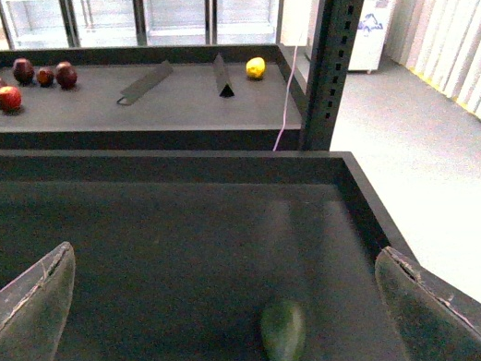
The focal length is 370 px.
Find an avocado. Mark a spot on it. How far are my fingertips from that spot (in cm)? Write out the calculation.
Where the fingertips would meet: at (224, 258), depth ~ 10.0 cm
Avocado: at (283, 334), depth ~ 46.3 cm
Forward = object depth - fingertip depth = 46.3 - 10.0 = 36.3 cm
Right of the fingertips ~ 10.4 cm
Down from the fingertips ~ 17.8 cm
Straight-line distance = sqrt(forward**2 + right**2 + down**2) = sqrt(36.3**2 + 10.4**2 + 17.8**2) = 41.7 cm
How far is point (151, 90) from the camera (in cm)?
123.2
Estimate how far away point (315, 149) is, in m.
0.784
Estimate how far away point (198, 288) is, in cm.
56.9
